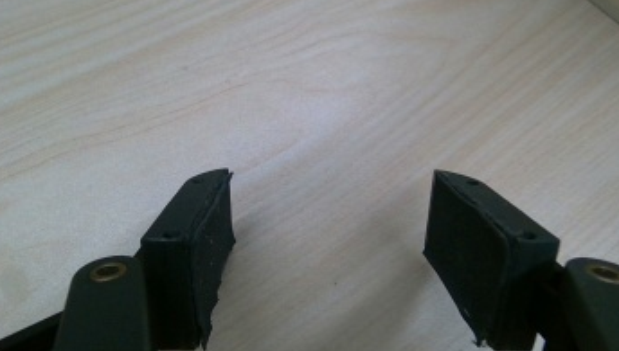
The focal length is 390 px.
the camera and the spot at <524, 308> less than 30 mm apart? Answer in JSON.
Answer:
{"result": false}
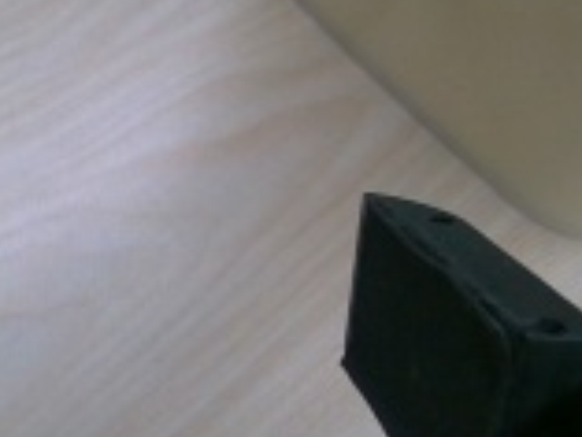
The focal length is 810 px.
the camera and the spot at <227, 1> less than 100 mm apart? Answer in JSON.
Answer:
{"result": false}
